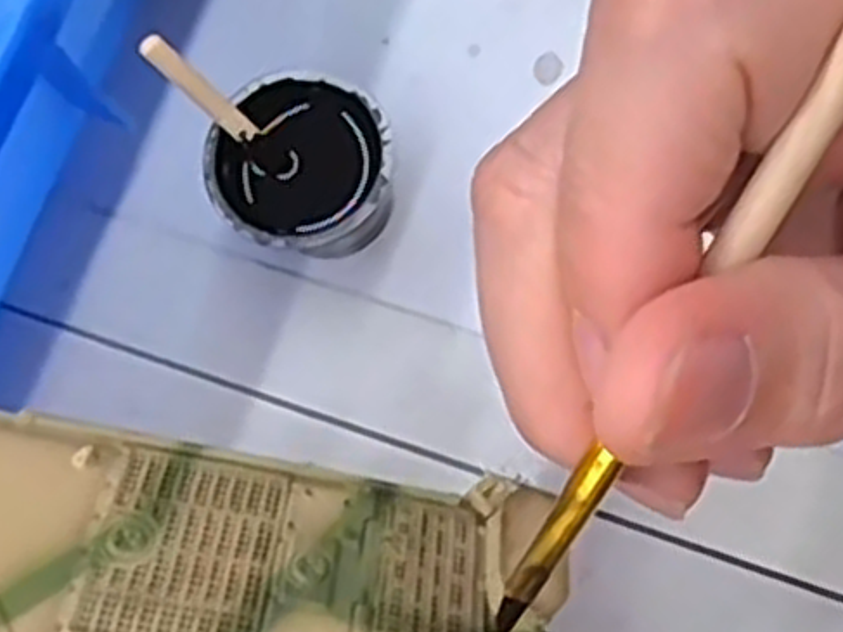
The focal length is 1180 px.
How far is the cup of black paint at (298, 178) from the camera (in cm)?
25.5
